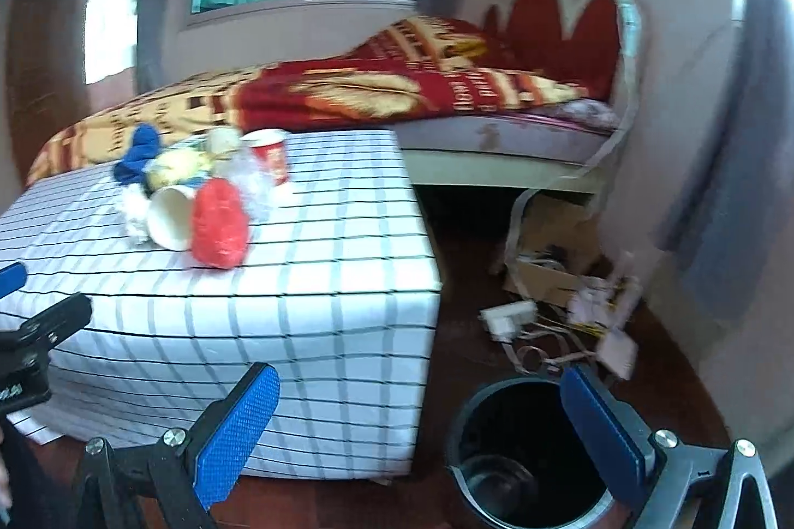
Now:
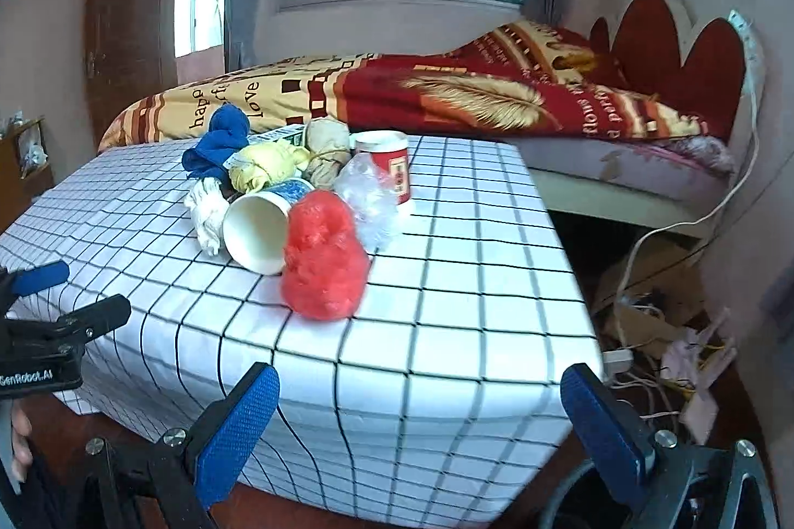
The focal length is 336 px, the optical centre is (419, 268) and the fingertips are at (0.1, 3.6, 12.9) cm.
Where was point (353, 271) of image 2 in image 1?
[240, 230]
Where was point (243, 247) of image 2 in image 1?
[163, 231]
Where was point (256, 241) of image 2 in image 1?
[173, 226]
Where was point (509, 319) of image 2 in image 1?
[360, 251]
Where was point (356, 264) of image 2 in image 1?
[242, 226]
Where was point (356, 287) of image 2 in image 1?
[243, 242]
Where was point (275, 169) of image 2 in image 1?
[184, 171]
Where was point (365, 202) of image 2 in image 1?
[249, 183]
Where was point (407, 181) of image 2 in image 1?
[286, 168]
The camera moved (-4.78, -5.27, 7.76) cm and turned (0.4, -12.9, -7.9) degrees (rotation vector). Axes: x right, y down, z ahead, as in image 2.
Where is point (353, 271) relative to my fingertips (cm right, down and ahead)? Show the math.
Same point in image 1: (240, 230)
Lens distortion: too large to triangulate
Depth ≈ 20.6 cm
Right of the camera = (x - centre x) × depth / focal length = (353 - 419) × 20.6 / 336 = -4.0 cm
Down from the camera = (y - centre y) × depth / focal length = (271 - 268) × 20.6 / 336 = 0.2 cm
From the fingertips = (right, down, depth) - fingertips = (-4.0, 0.2, 20.6) - (0.1, 3.6, 12.9) = (-4.1, -3.4, 7.7) cm
If I closed now, would that point be between the fingertips? no
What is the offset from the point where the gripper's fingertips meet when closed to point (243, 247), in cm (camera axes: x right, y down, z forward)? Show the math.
Same point in image 1: (163, 231)
Lens distortion: too large to triangulate
Depth ≈ 26.2 cm
Right of the camera ≈ -15.3 cm
Down from the camera ≈ -1.8 cm
From the fingertips = (right, down, depth) - fingertips = (-15.3, -1.8, 26.2) - (0.1, 3.6, 12.9) = (-15.4, -5.4, 13.3) cm
If I closed now, would that point be between the fingertips? no
